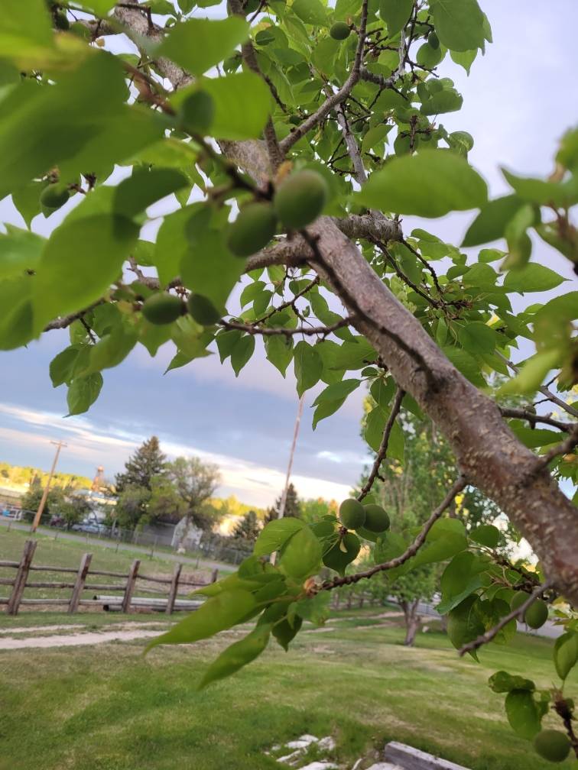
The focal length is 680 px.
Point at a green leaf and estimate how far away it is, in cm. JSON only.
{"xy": [424, 185], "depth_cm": 45.9}
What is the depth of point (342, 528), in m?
0.58
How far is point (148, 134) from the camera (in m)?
0.45
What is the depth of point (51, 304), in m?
0.46
